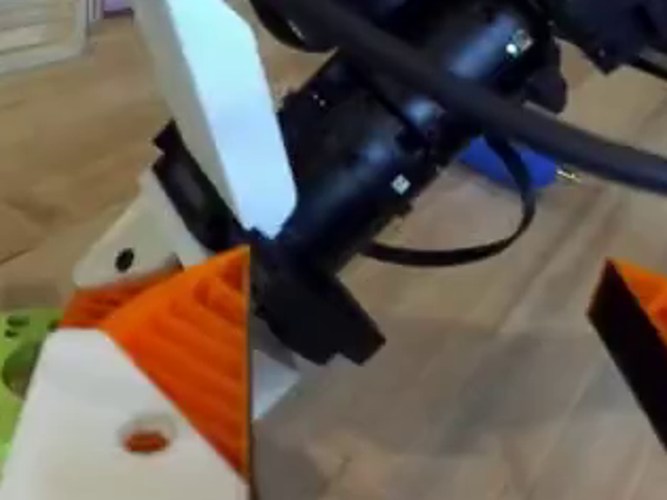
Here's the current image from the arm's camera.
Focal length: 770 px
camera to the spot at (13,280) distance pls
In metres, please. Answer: Approx. 0.396 metres
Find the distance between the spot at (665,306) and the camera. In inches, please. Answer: Approx. 6.3 inches
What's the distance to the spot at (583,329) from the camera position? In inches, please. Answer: Approx. 19.2 inches
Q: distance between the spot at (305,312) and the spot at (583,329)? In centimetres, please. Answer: Approx. 28.9 centimetres
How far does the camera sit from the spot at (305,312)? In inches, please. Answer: Approx. 9.8 inches
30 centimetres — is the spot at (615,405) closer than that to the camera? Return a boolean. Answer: False
